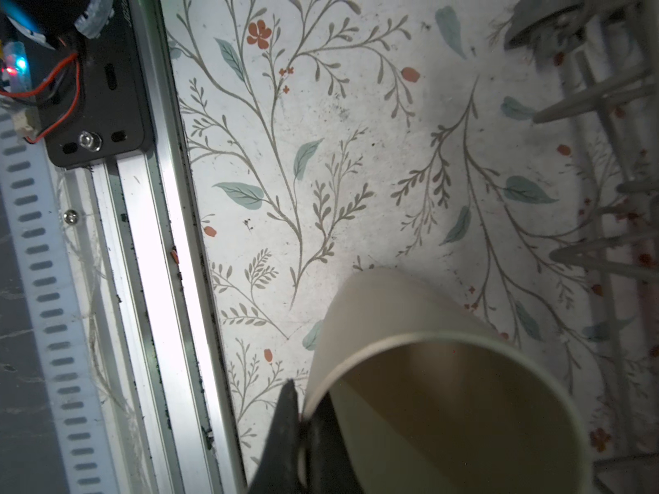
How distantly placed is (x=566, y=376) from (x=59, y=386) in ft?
1.130

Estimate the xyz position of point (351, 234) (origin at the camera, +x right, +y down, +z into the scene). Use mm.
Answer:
(13, -8, 180)

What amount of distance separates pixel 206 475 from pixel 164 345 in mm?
93

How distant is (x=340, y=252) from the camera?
181 millimetres

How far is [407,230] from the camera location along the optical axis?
0.180 meters

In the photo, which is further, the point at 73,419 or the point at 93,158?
the point at 73,419

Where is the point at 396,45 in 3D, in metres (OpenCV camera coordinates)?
(0.039, -0.114, 0.169)

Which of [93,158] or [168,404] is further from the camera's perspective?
[168,404]

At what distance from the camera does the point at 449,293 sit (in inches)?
7.19

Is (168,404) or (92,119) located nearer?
(92,119)

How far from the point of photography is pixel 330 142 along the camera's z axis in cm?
17.4

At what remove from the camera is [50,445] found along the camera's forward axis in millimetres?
191

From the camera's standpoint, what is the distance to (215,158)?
0.579ft

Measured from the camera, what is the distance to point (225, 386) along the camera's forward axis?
191 mm

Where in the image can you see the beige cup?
[438,385]

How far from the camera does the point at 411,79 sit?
171 millimetres

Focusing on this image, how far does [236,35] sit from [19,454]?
321 mm

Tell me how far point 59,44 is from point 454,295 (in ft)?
0.948
